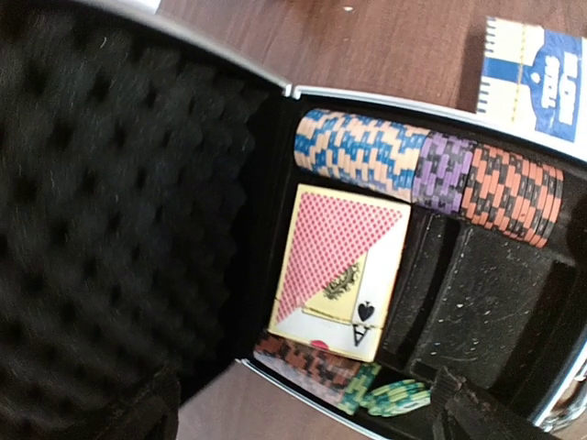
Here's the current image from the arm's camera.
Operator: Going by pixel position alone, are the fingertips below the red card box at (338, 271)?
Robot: Yes
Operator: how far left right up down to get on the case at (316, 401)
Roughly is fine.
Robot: Right by 0 in and down by 4 in
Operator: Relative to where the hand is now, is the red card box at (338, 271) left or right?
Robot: Right
